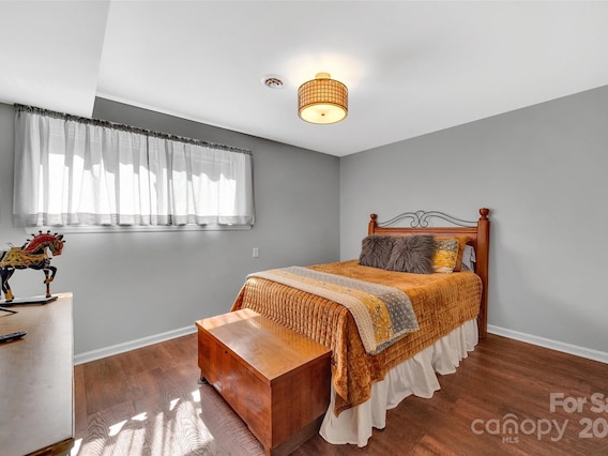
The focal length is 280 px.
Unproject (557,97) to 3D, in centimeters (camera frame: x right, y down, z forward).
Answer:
(229, -117, 238)

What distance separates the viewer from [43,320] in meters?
1.47

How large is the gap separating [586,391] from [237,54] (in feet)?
10.8

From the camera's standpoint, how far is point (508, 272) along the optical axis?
2.72 meters

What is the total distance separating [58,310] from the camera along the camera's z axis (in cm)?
162

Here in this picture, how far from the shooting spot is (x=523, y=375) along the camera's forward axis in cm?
205

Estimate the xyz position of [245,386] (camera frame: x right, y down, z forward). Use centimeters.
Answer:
(-32, 88, 156)

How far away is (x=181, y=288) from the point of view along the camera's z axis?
295 centimetres

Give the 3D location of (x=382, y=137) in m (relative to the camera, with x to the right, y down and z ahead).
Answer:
(1.01, -1.15, 3.48)

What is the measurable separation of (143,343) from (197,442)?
151cm

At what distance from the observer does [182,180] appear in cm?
292

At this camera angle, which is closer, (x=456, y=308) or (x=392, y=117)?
(x=456, y=308)

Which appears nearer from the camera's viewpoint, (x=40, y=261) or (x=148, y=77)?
(x=40, y=261)

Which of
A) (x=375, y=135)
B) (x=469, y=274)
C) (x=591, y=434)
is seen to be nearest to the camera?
(x=591, y=434)

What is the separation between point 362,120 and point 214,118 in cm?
153

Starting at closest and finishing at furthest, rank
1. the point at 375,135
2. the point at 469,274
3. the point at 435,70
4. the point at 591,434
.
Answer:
the point at 591,434 < the point at 435,70 < the point at 469,274 < the point at 375,135

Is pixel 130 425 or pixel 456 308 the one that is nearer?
pixel 130 425

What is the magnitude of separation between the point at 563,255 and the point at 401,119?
197cm

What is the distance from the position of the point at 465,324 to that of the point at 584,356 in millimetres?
998

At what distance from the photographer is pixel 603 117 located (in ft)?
7.15

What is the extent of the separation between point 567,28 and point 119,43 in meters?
2.67

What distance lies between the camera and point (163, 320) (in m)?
2.85

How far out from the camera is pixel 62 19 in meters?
1.35
